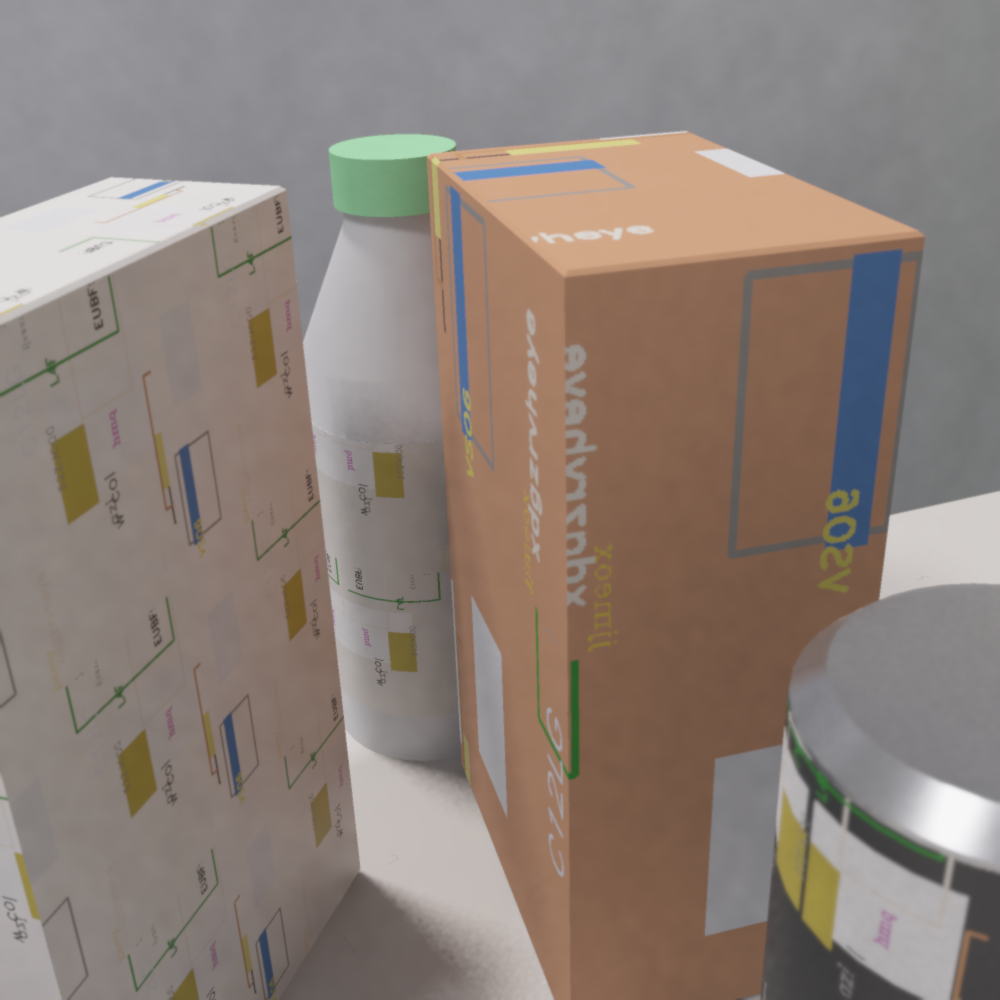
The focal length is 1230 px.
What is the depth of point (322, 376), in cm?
29.8
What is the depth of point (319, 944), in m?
0.283
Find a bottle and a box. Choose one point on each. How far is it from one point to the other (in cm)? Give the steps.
Bottle: at (385, 453), depth ≈ 29.9 cm
Box: at (653, 523), depth ≈ 20.6 cm
Offset across the image ≈ 5.5 cm
Depth offset = 29.9 − 20.6 = 9.3 cm
Distance = √(offset across the image² + depth offset²) = √(5.5² + 9.3²) = 10.8 cm
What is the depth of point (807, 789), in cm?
13.9
